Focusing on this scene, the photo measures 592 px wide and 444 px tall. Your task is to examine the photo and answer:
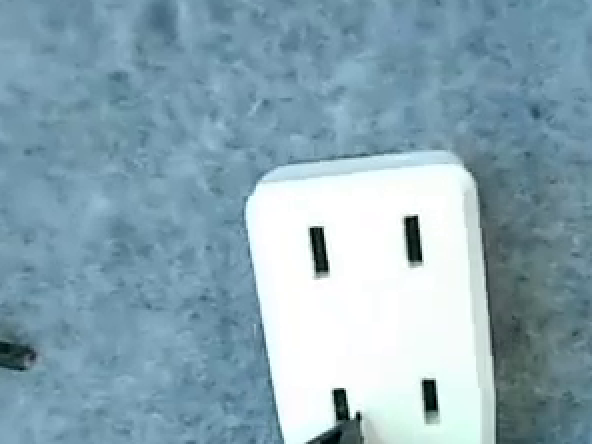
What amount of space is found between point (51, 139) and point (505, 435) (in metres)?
0.083

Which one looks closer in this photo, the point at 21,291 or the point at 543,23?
the point at 543,23

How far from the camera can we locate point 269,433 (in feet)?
0.486

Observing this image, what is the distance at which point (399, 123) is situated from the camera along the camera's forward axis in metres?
0.127

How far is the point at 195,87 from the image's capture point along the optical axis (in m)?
0.128

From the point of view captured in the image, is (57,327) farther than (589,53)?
Yes

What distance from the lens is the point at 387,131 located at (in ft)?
0.419

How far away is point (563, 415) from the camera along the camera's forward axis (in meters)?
0.143

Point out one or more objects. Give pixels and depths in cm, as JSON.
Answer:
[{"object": "white socket block", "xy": [371, 325], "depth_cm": 12.7}]

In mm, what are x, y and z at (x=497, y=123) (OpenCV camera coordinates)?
(28, -14, 126)

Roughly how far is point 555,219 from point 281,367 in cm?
4.6

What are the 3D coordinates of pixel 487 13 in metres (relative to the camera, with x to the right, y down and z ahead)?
(0.025, -0.027, 0.121)

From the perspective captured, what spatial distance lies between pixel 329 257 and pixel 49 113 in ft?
0.140

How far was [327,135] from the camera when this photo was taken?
0.129 meters

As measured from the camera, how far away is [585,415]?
0.468 ft

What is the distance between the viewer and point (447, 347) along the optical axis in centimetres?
12.6
